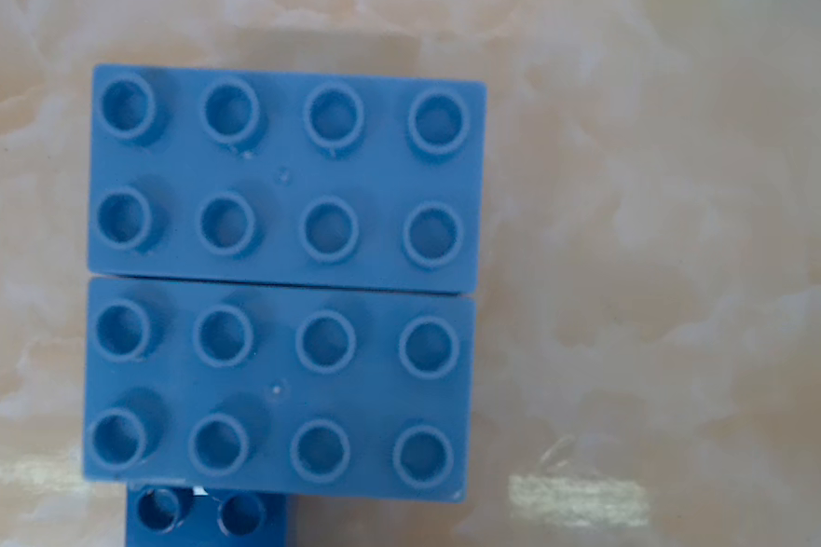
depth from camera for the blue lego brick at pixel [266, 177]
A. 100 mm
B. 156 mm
A. 100 mm
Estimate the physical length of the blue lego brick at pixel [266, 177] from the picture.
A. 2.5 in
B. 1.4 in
A. 2.5 in
